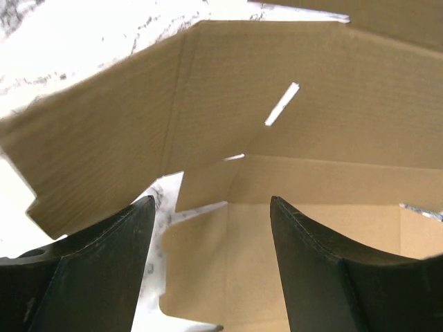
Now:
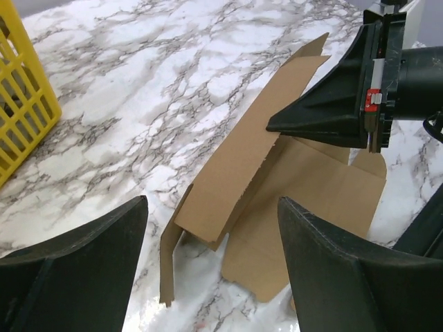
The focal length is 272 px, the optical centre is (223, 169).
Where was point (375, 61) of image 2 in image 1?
out of view
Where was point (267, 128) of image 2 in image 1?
moved
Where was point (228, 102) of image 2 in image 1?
out of view
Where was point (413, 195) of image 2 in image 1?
out of view
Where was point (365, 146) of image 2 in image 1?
moved
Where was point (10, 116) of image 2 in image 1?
out of view
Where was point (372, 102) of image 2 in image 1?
out of view
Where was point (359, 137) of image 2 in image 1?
moved
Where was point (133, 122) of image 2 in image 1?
out of view
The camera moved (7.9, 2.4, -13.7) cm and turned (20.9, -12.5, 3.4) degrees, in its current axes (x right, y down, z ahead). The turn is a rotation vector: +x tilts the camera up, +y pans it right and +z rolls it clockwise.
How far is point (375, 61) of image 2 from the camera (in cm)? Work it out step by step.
Match in image 1: out of view, so can't triangulate
Depth by eye ~ 20.4 cm
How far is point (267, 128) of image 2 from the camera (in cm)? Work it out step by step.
Match in image 1: it moved, so can't triangulate
Depth by eye ~ 25.3 cm
